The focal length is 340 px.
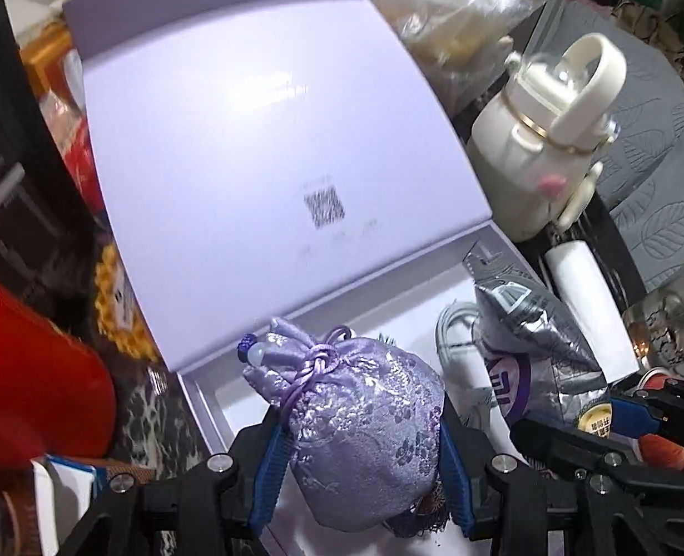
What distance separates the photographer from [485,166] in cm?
22.4

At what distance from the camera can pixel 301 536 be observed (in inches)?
6.38

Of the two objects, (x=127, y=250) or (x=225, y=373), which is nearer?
(x=127, y=250)

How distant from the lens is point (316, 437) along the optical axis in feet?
0.264

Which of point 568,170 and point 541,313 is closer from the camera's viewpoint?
point 541,313

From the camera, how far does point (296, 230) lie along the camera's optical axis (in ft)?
0.579

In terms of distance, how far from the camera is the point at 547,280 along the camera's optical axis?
0.267 metres

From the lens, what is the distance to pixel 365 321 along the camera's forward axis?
0.230 metres

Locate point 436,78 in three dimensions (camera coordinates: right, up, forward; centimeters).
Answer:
(8.4, 18.6, 26.7)

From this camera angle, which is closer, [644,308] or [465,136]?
[644,308]

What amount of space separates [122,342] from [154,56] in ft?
0.609

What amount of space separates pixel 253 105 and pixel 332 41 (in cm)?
7.8

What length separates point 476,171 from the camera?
0.236 metres

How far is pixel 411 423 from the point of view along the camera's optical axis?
0.087 meters

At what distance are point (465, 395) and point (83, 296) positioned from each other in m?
0.284

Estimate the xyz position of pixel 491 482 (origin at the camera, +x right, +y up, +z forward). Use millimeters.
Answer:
(35, -47, 64)

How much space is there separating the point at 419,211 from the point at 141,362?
0.209 m
